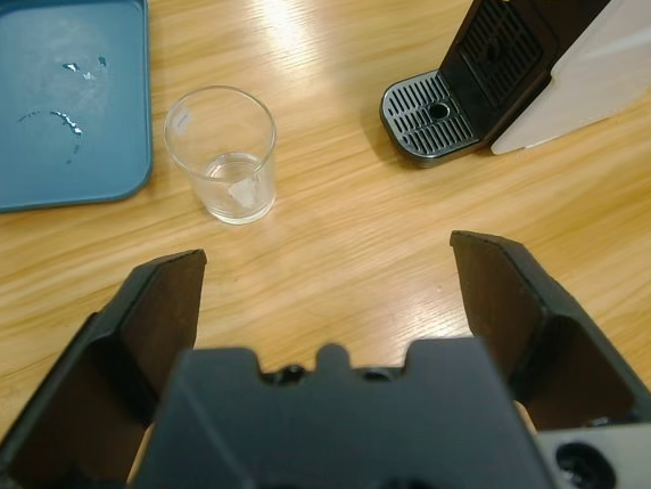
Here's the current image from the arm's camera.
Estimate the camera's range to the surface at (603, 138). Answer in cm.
37.6 cm
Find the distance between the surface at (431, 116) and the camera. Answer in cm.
32.5 cm
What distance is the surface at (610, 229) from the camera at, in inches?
13.4 in
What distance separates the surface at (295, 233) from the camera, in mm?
302 mm
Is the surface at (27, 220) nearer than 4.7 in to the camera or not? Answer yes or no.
No
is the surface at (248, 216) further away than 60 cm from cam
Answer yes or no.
No
